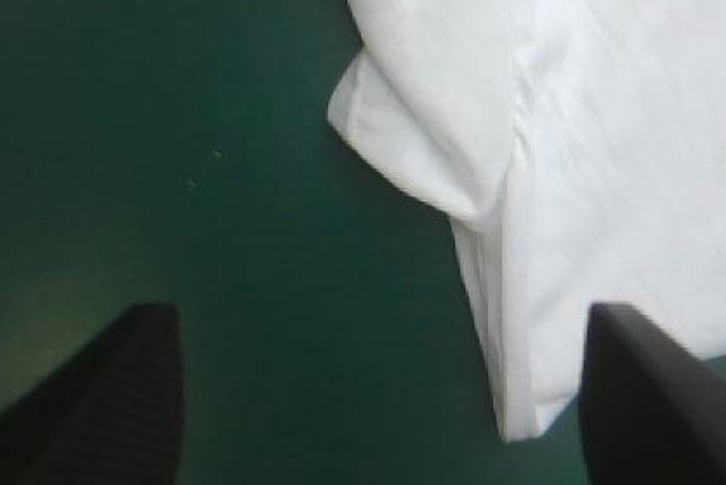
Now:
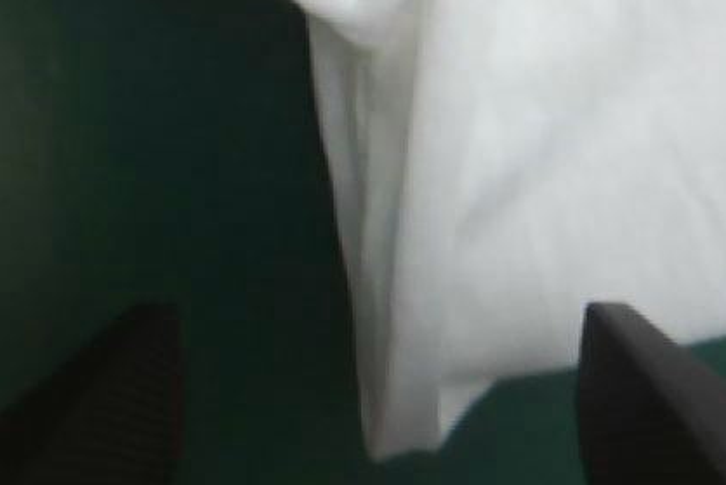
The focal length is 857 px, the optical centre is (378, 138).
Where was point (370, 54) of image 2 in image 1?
[482, 235]
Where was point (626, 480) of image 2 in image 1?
on the gripper
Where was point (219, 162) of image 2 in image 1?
[417, 296]
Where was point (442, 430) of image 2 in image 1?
[540, 428]
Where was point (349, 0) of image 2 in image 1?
[470, 211]
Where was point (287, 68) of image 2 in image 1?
[444, 249]
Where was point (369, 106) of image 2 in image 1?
[483, 261]
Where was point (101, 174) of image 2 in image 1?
[364, 306]
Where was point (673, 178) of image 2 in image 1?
[638, 287]
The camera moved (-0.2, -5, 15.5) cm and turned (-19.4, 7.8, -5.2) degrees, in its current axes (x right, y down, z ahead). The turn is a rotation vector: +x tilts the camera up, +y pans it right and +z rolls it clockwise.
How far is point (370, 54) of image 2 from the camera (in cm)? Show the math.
Match in image 1: (482, 235)
Lens distortion: small
With the camera's turn undone = (482, 235) rotated by (19.4, -7.8, 5.2) degrees = (369, -55)
Shift in y = -55 - 54 = -109 px
Pixels from centre = -55 - 138 = -193 px
Depth = (focal length × move down - pixels from centre × move ahead) / shift = (857 × (-5) - (-193) × 15.5) / (-109) = (-4285 - (-2991.5)) / (-109) = -1293.5 / (-109) = 11.9 cm
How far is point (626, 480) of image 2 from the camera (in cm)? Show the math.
Match in image 1: it moves with the camera, so can't triangulate
Depth by eye ≈ 10.1 cm
